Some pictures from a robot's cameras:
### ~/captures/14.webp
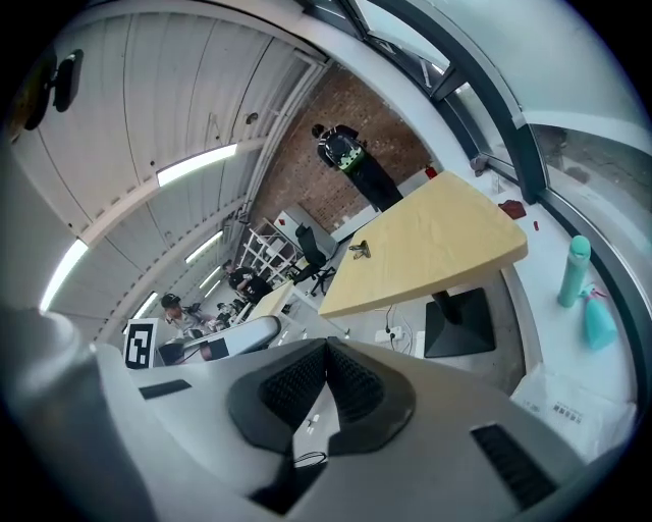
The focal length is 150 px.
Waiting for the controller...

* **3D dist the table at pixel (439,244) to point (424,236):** 7 cm
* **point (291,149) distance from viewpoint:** 266 cm
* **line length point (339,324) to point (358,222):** 240 cm
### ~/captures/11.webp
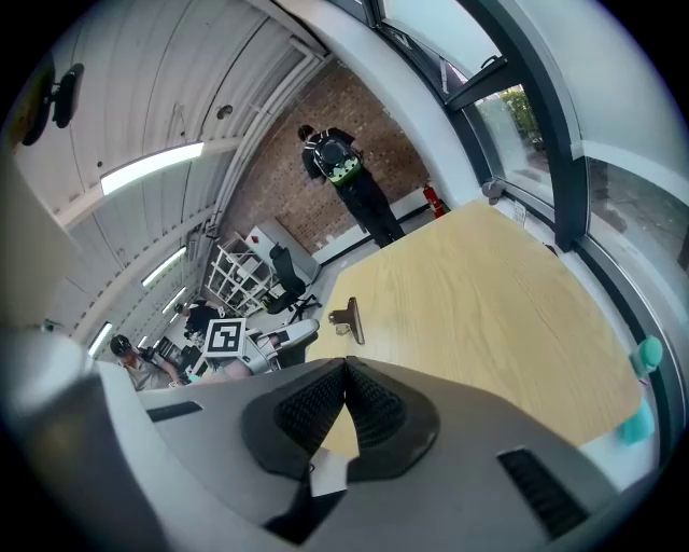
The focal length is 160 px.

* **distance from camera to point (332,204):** 264 cm
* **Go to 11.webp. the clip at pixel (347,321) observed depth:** 40 cm
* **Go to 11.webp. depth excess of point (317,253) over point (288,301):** 124 cm
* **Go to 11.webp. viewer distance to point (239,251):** 370 cm
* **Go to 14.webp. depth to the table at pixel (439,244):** 33 cm
